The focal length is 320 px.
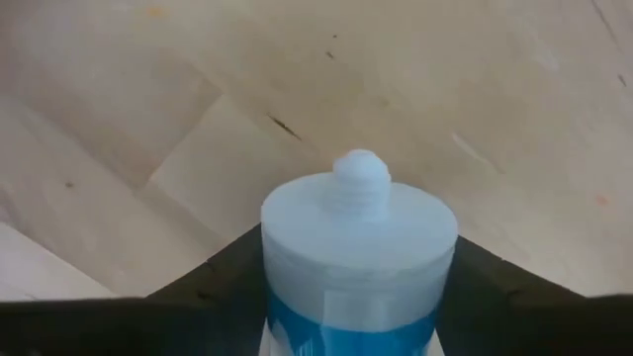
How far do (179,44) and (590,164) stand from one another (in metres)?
0.124

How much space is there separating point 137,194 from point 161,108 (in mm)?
31

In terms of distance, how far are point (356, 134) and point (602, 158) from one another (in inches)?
2.91

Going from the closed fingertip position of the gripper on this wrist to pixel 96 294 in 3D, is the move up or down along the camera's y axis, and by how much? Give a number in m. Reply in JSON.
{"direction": "down", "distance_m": 0.026}

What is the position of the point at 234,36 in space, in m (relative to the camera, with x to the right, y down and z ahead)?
(-0.021, -0.038, 0.084)

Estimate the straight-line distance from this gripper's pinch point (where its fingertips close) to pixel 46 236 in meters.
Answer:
0.105

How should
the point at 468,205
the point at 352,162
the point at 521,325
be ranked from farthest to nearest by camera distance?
the point at 468,205 > the point at 352,162 > the point at 521,325

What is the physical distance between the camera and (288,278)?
7.3 cm

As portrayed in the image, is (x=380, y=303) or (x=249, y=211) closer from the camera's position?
(x=380, y=303)

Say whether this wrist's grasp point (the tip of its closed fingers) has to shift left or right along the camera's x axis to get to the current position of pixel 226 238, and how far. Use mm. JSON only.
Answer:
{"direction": "left", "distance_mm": 40}

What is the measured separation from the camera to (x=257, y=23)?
0.083m

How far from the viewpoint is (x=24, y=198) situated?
106 millimetres

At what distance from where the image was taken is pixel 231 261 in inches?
2.90

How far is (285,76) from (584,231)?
0.108 metres

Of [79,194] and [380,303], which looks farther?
[79,194]

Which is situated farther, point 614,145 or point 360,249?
point 614,145

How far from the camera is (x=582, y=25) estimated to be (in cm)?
8.0

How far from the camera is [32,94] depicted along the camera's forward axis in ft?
0.302

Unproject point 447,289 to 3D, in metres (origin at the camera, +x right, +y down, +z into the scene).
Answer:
(0.034, 0.027, 0.080)

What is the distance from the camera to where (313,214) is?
0.080 m

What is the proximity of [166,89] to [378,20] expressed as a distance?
0.199ft

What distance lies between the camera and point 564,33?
0.081 m

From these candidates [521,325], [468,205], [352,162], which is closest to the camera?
[521,325]

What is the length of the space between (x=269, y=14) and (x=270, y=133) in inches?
1.23

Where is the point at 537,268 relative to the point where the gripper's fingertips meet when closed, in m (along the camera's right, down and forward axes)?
(0.068, 0.012, 0.002)

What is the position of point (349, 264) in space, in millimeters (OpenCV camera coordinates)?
(8, 18, 67)

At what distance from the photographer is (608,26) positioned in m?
0.080
